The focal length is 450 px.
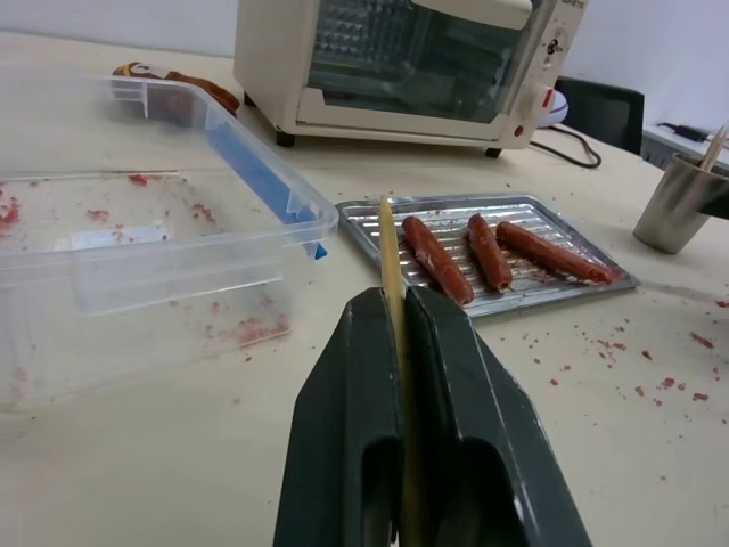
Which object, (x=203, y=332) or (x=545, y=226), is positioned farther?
(x=545, y=226)

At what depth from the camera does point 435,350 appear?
70 mm

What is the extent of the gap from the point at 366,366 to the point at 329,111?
38.1 centimetres

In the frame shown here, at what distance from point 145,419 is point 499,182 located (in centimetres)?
43.6

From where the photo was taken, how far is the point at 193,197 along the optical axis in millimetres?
308

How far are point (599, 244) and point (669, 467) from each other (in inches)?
10.14

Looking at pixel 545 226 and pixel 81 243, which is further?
pixel 545 226

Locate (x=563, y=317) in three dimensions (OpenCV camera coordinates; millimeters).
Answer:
(131, 27, 295)

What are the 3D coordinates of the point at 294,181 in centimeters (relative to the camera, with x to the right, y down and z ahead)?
(-3.4, -4.6, 22.0)

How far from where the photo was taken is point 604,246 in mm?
420

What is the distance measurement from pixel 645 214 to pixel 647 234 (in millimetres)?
21

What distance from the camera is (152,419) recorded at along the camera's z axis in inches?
6.42

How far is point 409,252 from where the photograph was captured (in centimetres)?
31.4

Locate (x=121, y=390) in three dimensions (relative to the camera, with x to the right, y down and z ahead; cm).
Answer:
(-9.2, 4.3, 17.1)

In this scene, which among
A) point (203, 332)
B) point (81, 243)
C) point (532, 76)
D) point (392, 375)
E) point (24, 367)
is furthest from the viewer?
point (532, 76)

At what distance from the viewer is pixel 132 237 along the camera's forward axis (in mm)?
256

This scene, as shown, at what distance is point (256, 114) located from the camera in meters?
0.488

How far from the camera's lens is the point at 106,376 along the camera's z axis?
174 millimetres

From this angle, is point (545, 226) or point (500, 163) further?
point (500, 163)

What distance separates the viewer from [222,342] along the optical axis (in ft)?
0.672

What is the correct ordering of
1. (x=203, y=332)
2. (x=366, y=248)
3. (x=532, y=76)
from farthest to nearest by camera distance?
(x=532, y=76) → (x=366, y=248) → (x=203, y=332)

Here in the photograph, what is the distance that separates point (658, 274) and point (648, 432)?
0.222 meters

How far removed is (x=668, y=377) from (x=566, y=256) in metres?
0.109
